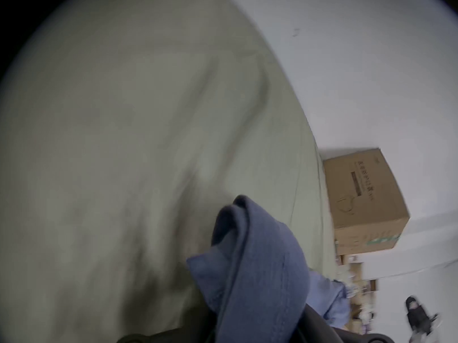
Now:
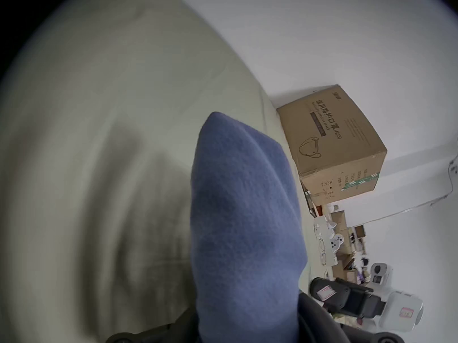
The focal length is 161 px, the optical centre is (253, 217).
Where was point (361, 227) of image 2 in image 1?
[374, 281]
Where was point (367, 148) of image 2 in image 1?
[394, 212]
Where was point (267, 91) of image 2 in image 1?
[318, 144]
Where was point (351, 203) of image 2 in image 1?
[371, 257]
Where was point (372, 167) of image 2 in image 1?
[395, 229]
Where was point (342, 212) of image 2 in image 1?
[360, 264]
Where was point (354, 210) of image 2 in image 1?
[372, 265]
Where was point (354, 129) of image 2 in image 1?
[386, 193]
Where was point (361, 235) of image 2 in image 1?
[374, 289]
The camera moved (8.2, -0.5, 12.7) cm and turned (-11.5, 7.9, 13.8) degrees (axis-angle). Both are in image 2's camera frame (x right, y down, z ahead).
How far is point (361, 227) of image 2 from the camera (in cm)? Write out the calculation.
Match in image 1: (374, 281)
Lens distortion: too large to triangulate
Depth by eye ≈ 248.8 cm
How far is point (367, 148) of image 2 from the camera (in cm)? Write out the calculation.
Match in image 1: (394, 212)
Lens distortion: too large to triangulate
Depth by eye ≈ 61.5 cm
